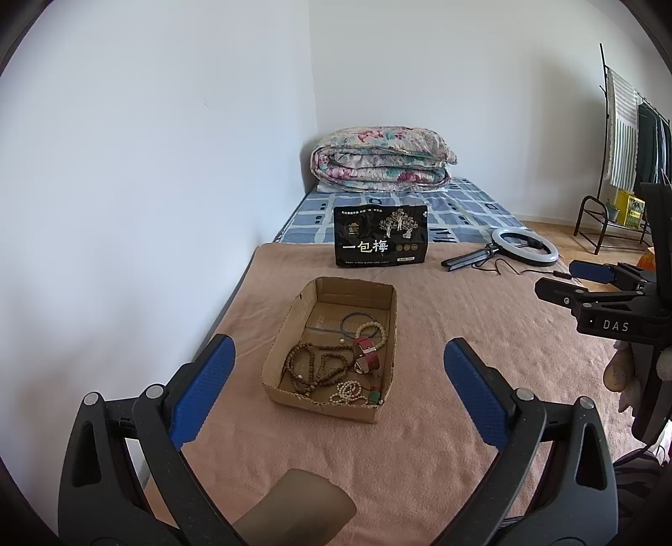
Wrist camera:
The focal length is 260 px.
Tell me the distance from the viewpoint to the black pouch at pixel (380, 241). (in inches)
Roughly 24.8 inches

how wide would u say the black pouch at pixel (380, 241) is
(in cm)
Roughly 15.4 centimetres

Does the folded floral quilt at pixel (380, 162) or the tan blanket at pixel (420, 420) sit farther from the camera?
The folded floral quilt

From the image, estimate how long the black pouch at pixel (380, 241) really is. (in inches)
Roughly 9.4 inches

